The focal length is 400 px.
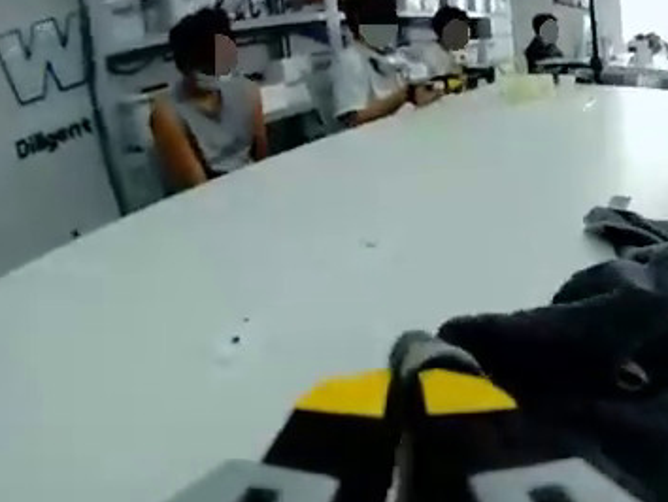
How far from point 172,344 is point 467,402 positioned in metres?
0.417

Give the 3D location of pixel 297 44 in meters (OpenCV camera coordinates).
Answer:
(-0.408, -1.849, 3.291)

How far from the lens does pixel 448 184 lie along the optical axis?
0.709 meters

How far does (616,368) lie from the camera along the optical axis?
0.229 m

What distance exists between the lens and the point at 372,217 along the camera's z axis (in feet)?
2.079

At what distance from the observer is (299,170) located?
3.122 feet

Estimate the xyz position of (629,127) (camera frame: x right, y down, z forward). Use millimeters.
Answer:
(808, -323, 837)

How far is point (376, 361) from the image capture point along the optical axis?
14.19 inches

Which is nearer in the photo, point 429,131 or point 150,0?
point 429,131

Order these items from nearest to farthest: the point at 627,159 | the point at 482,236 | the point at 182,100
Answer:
1. the point at 482,236
2. the point at 627,159
3. the point at 182,100

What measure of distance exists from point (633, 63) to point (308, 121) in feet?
10.140

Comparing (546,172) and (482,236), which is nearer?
(482,236)

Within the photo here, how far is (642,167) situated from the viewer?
23.51 inches

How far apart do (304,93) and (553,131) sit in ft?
6.544

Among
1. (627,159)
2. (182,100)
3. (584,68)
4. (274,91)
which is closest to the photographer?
(627,159)

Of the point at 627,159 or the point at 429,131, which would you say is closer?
the point at 627,159

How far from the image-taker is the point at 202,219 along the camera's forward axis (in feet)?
2.515

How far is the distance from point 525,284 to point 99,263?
71.3 cm

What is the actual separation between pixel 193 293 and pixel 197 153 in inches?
43.34

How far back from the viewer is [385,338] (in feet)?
1.263

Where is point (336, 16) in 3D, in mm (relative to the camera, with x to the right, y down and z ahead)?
(-45, -1639, 2473)

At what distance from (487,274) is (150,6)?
8.046 feet

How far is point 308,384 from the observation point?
1.153 feet
